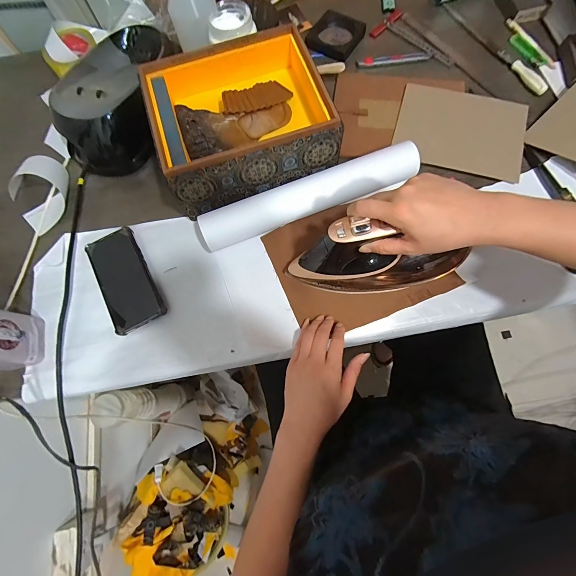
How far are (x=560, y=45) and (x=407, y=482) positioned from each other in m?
0.804

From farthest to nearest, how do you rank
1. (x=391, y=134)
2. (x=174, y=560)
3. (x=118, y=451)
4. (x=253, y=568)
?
(x=118, y=451) → (x=174, y=560) → (x=391, y=134) → (x=253, y=568)

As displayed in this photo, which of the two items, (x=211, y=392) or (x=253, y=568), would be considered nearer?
(x=253, y=568)

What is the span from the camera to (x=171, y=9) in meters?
0.477

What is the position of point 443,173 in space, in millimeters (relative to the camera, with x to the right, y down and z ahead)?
(266, -195, 510)

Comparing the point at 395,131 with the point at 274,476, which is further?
the point at 395,131

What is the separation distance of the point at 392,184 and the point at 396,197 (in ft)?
0.566

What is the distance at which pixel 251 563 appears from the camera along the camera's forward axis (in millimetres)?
339

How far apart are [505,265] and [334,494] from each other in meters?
0.389

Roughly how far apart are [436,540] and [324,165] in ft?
1.499

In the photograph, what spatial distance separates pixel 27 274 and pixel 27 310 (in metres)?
0.057

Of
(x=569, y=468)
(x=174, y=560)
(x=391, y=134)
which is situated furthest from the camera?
(x=174, y=560)

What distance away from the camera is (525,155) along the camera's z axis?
504 mm

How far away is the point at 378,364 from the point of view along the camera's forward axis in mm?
929

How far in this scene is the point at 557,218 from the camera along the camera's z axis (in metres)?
0.271

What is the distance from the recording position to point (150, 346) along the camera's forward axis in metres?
0.448

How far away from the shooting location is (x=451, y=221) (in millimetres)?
301

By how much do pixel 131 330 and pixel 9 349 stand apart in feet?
0.474

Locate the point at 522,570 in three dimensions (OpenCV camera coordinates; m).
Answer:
(0.134, 0.162, 0.171)

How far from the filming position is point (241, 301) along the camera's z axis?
456 millimetres

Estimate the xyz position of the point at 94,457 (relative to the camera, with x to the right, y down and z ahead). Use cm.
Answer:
(-45.6, 40.1, 70.5)

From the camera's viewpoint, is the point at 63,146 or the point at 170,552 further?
the point at 170,552

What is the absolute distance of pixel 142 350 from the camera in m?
0.445
